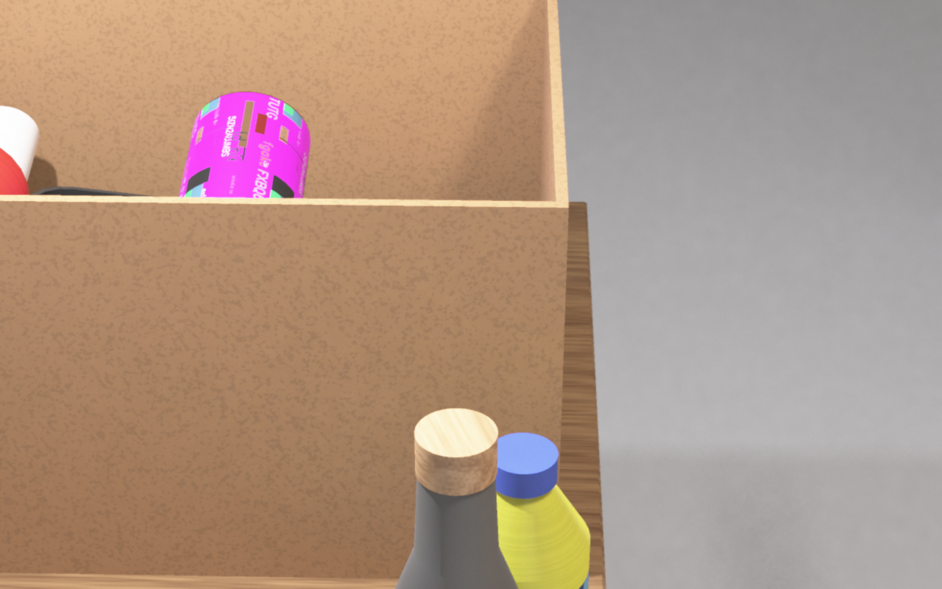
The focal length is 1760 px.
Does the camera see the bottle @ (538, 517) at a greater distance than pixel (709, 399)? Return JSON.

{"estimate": false}

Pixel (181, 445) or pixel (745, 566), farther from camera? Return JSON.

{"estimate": "pixel (745, 566)"}

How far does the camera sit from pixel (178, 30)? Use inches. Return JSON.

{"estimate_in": 42.5}

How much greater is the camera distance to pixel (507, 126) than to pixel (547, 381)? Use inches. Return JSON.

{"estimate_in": 10.1}

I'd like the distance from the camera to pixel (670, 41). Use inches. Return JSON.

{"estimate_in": 137.6}

